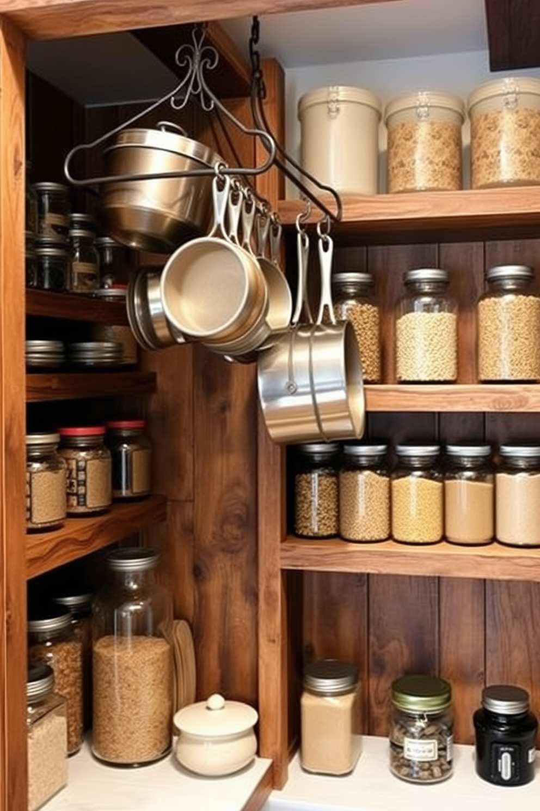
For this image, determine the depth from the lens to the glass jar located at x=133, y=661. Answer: 201.8 cm
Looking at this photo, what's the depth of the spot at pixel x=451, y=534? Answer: 202.5 cm
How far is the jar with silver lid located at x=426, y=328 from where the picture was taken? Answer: 201.3 cm
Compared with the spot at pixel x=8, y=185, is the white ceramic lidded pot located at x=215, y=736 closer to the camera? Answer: no
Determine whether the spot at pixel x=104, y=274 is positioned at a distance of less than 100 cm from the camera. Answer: no
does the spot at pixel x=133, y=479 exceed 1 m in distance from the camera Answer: yes
